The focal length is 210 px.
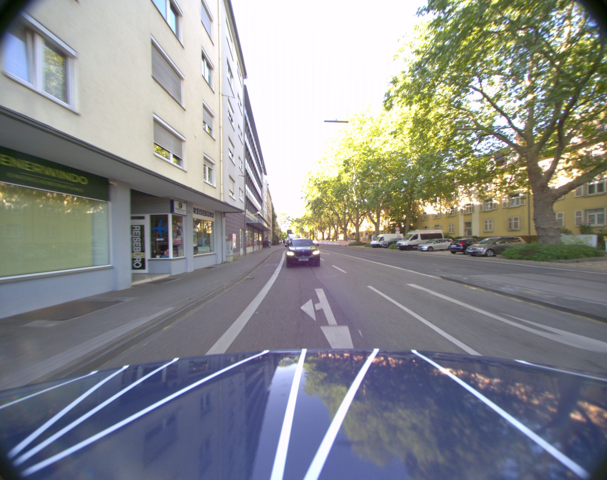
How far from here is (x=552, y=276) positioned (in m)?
8.38

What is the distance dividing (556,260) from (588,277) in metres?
6.04

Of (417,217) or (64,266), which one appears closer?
(64,266)

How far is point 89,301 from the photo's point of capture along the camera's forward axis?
548 centimetres

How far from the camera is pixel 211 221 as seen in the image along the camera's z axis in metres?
11.9

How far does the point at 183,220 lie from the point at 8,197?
498cm

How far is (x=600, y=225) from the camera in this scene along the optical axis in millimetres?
19842

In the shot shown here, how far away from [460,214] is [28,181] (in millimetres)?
44099

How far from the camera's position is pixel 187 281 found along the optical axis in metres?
8.28

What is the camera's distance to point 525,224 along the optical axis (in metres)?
25.9

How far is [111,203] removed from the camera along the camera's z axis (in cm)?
598

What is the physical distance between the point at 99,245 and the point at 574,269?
19.9 metres

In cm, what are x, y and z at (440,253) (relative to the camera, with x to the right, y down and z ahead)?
(1452, 117, 2271)

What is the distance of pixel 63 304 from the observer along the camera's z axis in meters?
4.91

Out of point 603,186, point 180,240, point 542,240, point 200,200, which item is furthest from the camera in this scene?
point 603,186

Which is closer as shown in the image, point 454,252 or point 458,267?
point 458,267

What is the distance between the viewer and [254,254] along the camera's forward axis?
22.1m

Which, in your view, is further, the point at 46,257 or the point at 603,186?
the point at 603,186

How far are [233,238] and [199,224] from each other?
2.46 metres

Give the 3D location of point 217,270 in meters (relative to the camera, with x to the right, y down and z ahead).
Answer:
(-4.55, 1.44, 11.09)

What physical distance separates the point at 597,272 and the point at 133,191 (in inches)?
765

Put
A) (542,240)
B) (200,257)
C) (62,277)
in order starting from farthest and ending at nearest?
(542,240), (200,257), (62,277)

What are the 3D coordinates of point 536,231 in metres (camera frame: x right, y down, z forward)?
(15.87, -0.76, 14.59)
